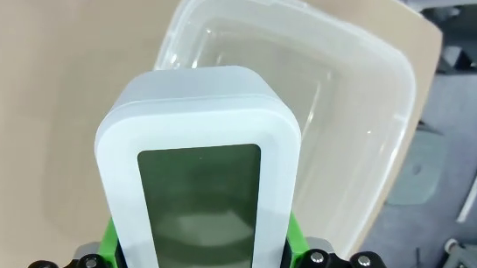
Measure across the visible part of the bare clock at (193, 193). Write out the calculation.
True span ≈ 6.1 cm
Opposite edges: (106, 195), (292, 192)
Span in the image = √((292 − 106)² + (195 − 192)²) = 186 px
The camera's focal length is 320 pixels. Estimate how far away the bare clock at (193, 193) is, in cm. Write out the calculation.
Depth = focal length × true span ÷ span in the image = 320 × 6.1 ÷ 186 = 10.5 cm
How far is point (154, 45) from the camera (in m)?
0.316
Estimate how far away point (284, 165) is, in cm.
9.6
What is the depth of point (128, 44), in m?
0.316
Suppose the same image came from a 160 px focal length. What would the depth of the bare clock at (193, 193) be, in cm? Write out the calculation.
Depth = focal length × true span ÷ span in the image = 160 × 6.1 ÷ 186 = 5.2 cm
